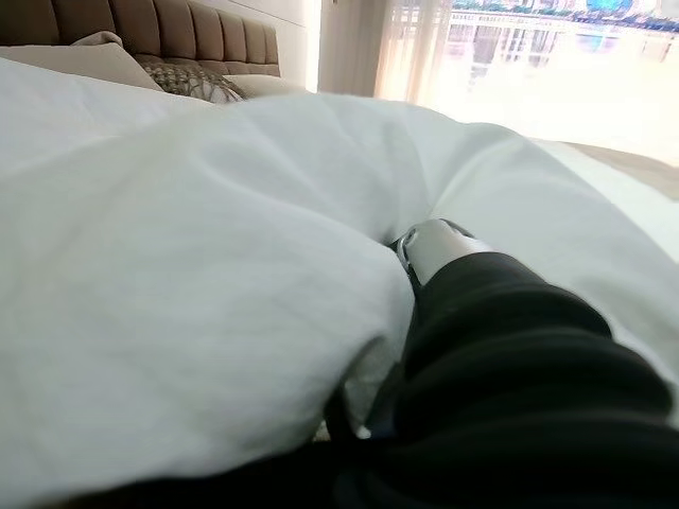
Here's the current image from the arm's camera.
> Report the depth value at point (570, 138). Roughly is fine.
Roughly 9 feet from the viewpoint.
